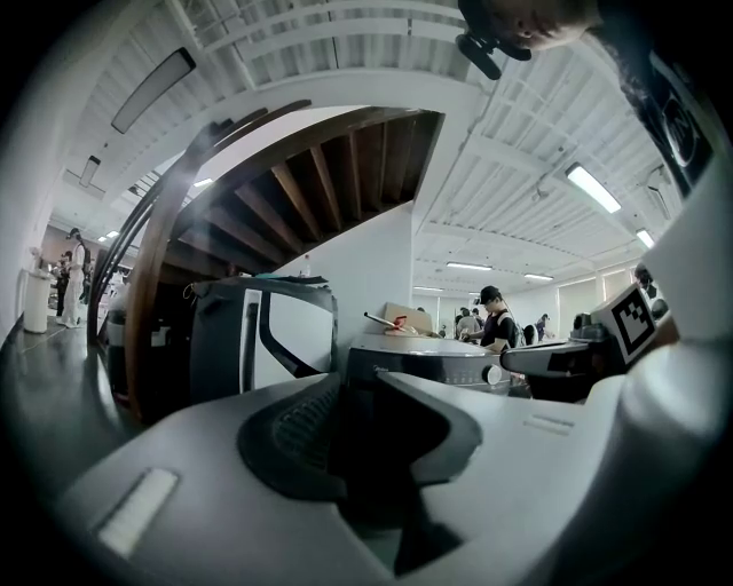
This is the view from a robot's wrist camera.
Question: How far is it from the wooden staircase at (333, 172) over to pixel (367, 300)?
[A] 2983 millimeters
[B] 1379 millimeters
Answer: B

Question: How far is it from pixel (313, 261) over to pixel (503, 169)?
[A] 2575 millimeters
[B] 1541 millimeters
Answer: A

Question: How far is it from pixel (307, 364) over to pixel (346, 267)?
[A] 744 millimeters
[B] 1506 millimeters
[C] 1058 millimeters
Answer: B

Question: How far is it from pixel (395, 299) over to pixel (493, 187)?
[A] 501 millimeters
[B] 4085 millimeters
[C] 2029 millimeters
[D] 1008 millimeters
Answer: C

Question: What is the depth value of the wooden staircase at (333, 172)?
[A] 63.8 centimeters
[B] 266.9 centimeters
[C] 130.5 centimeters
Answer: C

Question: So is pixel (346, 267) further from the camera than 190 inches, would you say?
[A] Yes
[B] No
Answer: B

